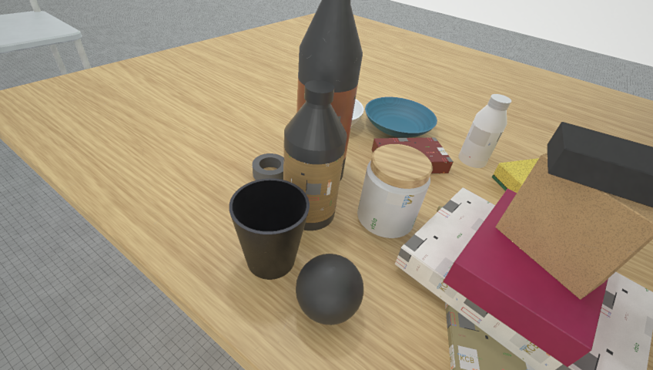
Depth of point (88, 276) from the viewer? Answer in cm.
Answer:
108.8
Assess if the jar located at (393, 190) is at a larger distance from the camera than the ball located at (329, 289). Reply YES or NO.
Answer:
YES
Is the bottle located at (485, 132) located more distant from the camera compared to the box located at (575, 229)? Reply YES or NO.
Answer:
YES
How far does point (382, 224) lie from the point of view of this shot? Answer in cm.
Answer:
40.5
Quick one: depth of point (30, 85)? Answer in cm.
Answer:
63.1
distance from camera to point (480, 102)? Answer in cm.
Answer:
76.3
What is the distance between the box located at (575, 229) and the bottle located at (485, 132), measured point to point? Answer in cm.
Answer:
27.2
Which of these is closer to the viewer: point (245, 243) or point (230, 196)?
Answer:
point (245, 243)
